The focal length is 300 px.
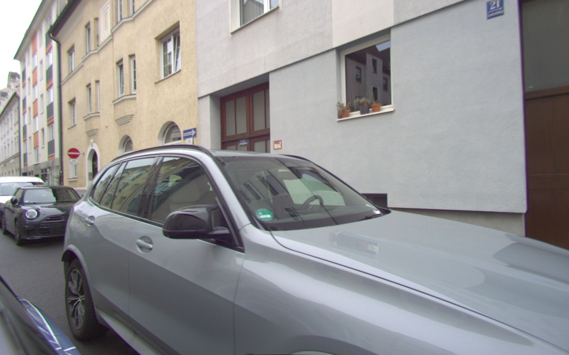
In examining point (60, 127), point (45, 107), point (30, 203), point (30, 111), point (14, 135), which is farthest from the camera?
point (14, 135)

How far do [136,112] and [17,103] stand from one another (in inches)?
1227

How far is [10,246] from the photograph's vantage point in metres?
7.16

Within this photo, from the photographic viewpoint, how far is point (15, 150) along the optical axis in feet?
112

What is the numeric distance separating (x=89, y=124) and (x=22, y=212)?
9980 millimetres

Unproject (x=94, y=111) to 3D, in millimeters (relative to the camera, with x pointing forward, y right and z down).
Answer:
(15355, -9628, -3302)

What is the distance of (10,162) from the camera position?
36.8 metres

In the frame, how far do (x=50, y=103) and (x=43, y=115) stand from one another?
2267 mm

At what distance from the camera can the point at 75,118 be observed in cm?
1888

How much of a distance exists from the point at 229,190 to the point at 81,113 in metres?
18.4

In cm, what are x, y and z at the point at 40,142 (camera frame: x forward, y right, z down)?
(2481, -2009, -279)

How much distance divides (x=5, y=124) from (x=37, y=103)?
22041mm

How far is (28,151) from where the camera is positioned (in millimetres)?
28455

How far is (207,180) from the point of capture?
242cm

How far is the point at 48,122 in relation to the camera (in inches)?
901

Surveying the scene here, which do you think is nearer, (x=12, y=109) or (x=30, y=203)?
(x=30, y=203)

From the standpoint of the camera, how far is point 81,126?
17.2 m

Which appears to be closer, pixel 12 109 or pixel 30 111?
pixel 30 111

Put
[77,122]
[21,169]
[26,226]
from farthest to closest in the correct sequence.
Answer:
[21,169]
[77,122]
[26,226]

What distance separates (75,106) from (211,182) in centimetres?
2110

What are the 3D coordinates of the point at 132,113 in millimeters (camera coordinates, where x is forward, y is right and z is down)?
(12364, -6183, -2585)

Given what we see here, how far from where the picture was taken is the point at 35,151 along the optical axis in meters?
26.7

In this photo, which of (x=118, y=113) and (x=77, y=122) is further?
(x=77, y=122)
